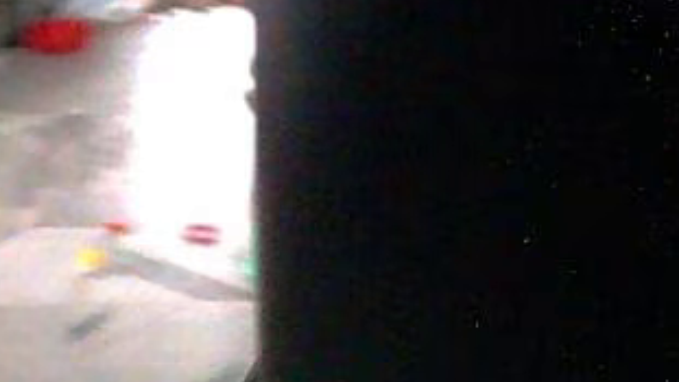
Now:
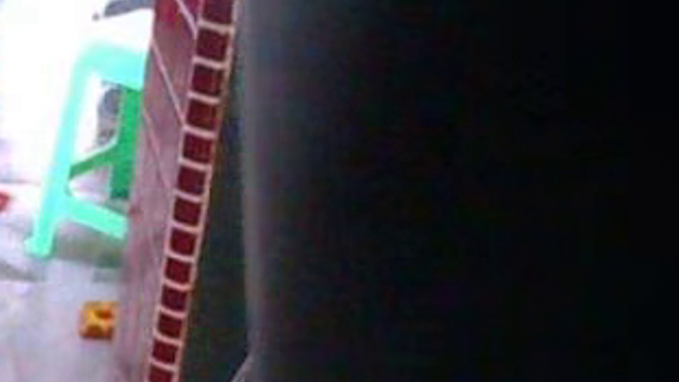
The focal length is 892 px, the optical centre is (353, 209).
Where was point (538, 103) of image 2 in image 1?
out of view
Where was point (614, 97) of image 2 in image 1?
out of view
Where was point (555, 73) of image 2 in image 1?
out of view
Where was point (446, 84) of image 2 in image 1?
out of view
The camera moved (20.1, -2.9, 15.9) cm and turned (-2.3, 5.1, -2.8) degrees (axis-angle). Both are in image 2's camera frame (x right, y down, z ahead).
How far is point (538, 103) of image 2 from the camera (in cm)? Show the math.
In image 1: out of view, so can't triangulate
Depth by eye ≈ 6.4 cm
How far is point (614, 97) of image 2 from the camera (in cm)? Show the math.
In image 1: out of view, so can't triangulate
Depth by eye ≈ 6.4 cm
